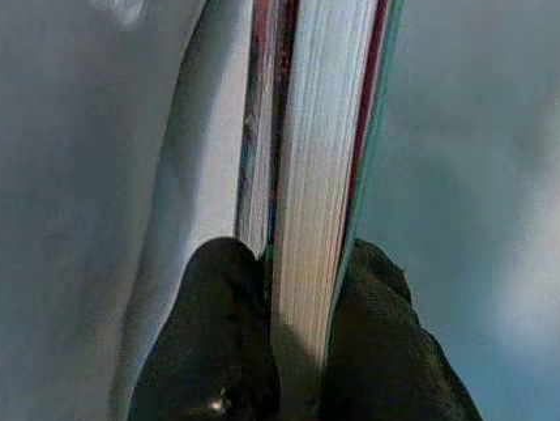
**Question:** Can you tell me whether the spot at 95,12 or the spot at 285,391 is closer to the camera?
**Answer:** The spot at 285,391 is nearer.

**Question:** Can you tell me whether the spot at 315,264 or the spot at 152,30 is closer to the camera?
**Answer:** The spot at 315,264 is nearer.

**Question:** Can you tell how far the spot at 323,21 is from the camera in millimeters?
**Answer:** Approximately 62 millimeters.

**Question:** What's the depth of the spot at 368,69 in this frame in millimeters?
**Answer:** It's roughly 64 millimeters from the lens.

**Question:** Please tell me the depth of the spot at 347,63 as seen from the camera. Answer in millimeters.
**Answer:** Its depth is about 63 millimeters.

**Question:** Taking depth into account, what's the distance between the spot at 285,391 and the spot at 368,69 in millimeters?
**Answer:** The distance is about 42 millimeters.

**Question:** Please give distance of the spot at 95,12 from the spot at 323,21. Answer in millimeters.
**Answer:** About 185 millimeters apart.

